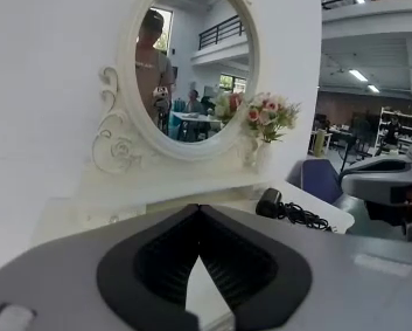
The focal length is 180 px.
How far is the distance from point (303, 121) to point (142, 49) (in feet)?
3.096

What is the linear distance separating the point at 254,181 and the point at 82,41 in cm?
68.8

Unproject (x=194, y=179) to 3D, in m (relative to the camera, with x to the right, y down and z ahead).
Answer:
(-0.038, 0.047, 0.590)

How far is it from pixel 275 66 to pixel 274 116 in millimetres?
309

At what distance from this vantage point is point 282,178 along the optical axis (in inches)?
40.60

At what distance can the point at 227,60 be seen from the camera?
0.552 metres

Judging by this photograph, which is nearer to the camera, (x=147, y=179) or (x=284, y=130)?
(x=147, y=179)

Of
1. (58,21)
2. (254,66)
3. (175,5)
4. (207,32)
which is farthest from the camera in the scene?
(254,66)

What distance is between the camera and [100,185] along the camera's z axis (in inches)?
17.91

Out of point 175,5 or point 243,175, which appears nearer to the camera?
point 175,5

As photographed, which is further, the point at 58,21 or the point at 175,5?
the point at 175,5

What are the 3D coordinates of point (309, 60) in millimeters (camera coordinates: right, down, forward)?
(620, -577, 823)

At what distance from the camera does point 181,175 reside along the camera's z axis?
597mm

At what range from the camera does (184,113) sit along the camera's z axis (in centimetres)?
54.9

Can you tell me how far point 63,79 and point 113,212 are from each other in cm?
36.1

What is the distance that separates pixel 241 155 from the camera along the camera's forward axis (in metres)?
0.707

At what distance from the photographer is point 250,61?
594 millimetres

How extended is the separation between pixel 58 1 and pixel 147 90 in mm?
356

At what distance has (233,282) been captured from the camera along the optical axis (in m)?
0.084

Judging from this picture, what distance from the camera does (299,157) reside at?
3.535ft

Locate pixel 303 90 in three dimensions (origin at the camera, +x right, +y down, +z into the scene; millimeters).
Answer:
(562, -397, 864)

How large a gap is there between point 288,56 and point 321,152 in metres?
5.773

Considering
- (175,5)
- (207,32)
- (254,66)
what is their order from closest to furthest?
1. (175,5)
2. (207,32)
3. (254,66)
